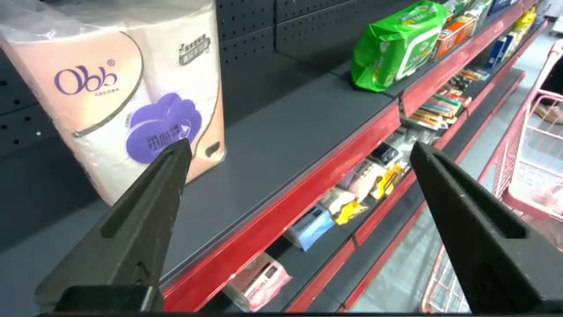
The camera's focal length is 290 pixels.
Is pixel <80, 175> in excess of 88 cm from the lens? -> no
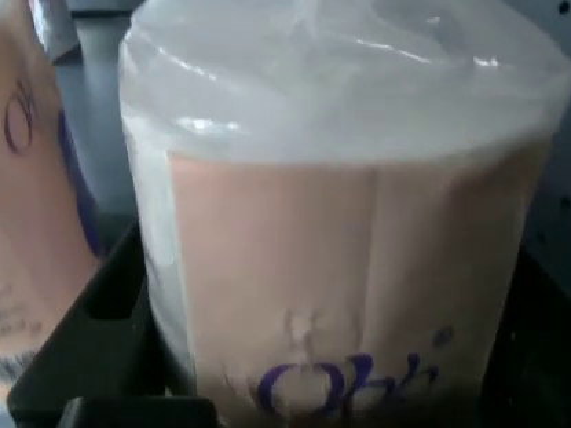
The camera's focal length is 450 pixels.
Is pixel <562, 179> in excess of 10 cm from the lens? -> yes
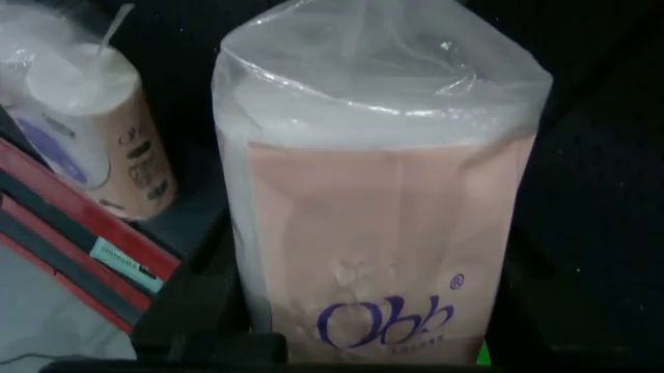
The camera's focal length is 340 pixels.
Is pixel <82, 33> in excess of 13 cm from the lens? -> yes
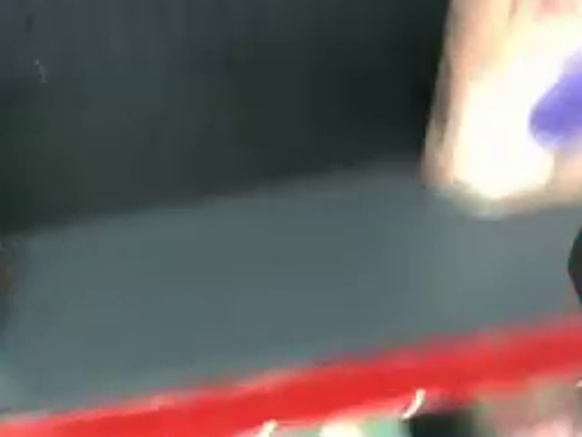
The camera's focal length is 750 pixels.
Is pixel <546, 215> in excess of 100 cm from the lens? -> no
